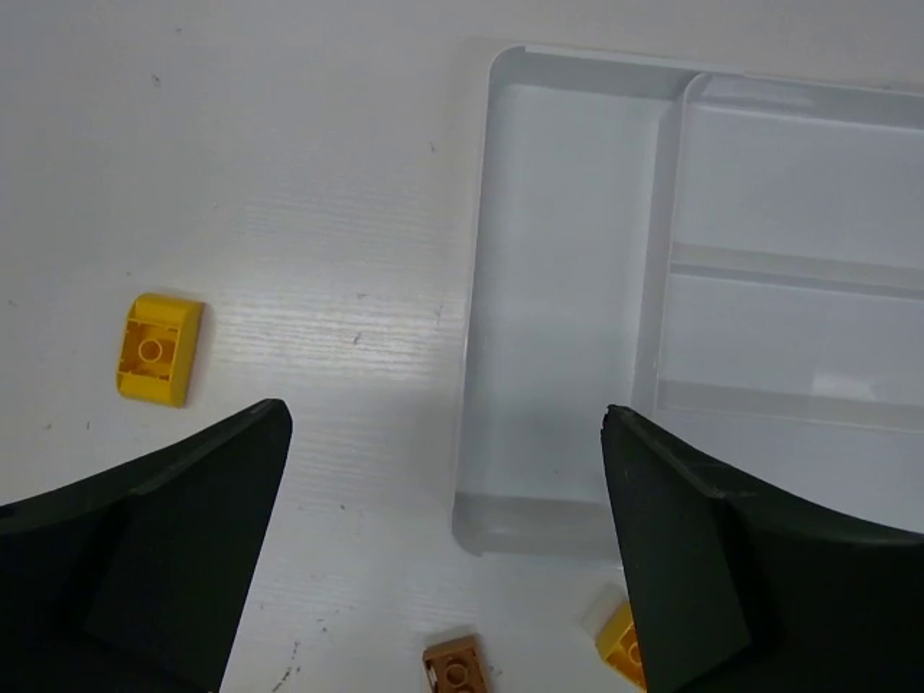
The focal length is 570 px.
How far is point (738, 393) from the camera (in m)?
0.332
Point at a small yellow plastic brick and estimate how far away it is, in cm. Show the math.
Position in the image: (162, 325)
Endpoints: (149, 400), (167, 296)
Size in pixels = √((167 - 149)² + (400 - 296)²) = 106 px
Real size ≈ 5.9 cm
Depth = focal length × real size / size in pixels = 570 × 5.9 / 106 = 31.7 cm
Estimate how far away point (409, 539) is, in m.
0.332
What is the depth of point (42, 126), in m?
0.332
